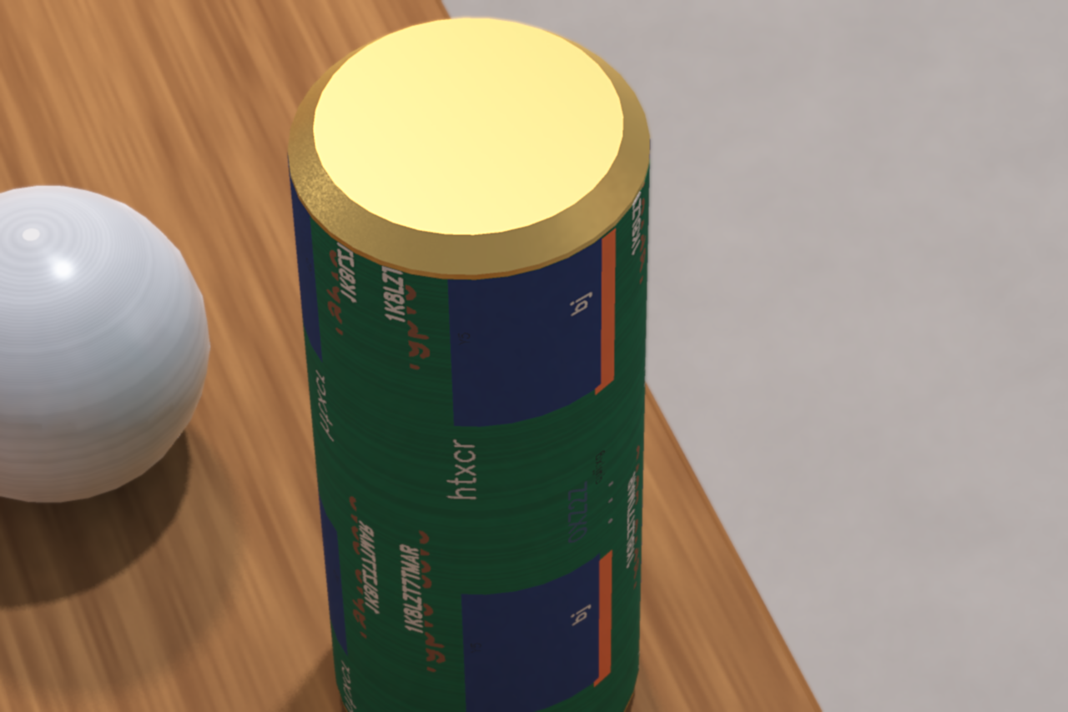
Query: how far is the can located at (476, 366) from the ball located at (91, 344) in real life
Give it in centimeters. Roughly is fine.
Result: 11
Query: Depth order question: does the can located at (476, 366) come after the ball located at (91, 344) going away from the camera?
Result: no
Query: How far is the point at (655, 365) to the point at (255, 157)? Give it in centimeters. Roughly is fine.
Result: 78
Query: Find which of the point at (240, 438) and the point at (630, 223) lies farther from the camera.
Result: point at (240, 438)
